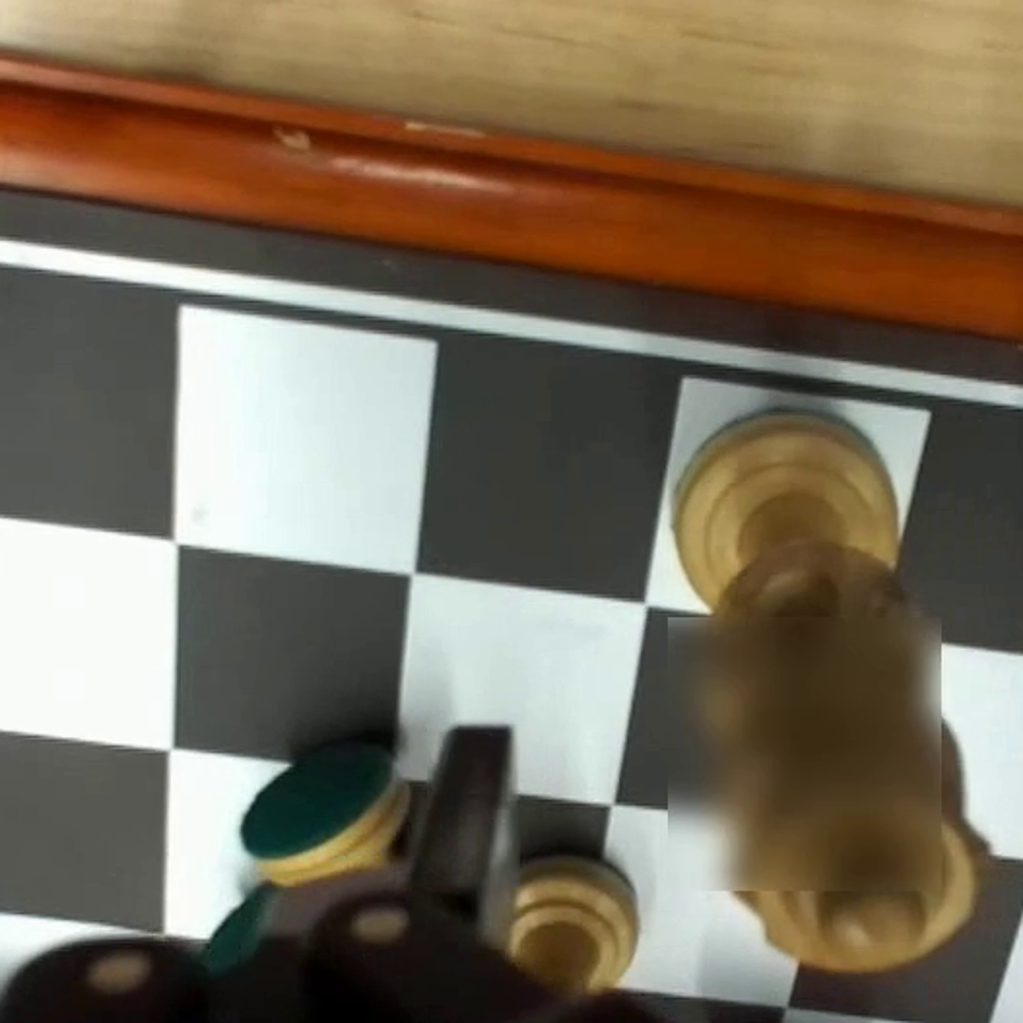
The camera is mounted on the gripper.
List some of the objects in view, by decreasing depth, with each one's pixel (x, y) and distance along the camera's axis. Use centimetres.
1. beige chess piece: [338, 810]; 23.4 cm
2. beige chess piece: [853, 853]; 14.1 cm

